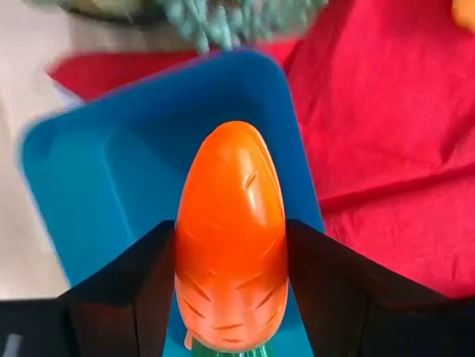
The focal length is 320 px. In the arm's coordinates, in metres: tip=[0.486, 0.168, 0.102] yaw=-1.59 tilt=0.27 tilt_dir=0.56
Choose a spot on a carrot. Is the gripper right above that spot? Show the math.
Carrot: pixel (232, 264)
Spot straight below the gripper: (234, 233)
Offset right in the image ≈ 0.000 m
Offset up in the image ≈ -0.002 m
Image right, in the arm's axes = (cos(yaw), sin(yaw)) = (cos(-1.59), sin(-1.59)) = (-0.019, -1.000)
Image up, in the arm's axes = (-sin(yaw), cos(yaw)) = (1.000, -0.019)
Move = offset right × image right + offset up × image up = 0.000 × (-0.019, -1.000) + (-0.002) × (1.000, -0.019) = (-0.002, 0.000) m
Target = tip + move = (0.486, 0.168) + (-0.002, 0.000) = (0.484, 0.168) m
Distance to move = √((-0.002)² + 0.000²) = 0.002 m
Lined up (within 0.02 m)? 0.002 < 0.02, so yes
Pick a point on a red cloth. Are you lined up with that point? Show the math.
Red cloth: pixel (403, 84)
Spot straight below the gripper: (234, 233)
Offset right in the image ≈ 0.091 m
Offset up in the image ≈ 0.063 m
Image right, in the arm's axes = (cos(yaw), sin(yaw)) = (cos(-1.59), sin(-1.59)) = (-0.019, -1.000)
Image up, in the arm's axes = (-sin(yaw), cos(yaw)) = (1.000, -0.019)
Move = offset right × image right + offset up × image up = 0.091 × (-0.019, -1.000) + 0.063 × (1.000, -0.019) = (0.061, -0.092) m
Target = tip + move = (0.486, 0.168) + (0.061, -0.092) = (0.547, 0.076) m
Distance to move = √(0.061² + (-0.092)²) = 0.110 m
Lined up (within 0.02 m)? 0.110 ≥ 0.02, so no
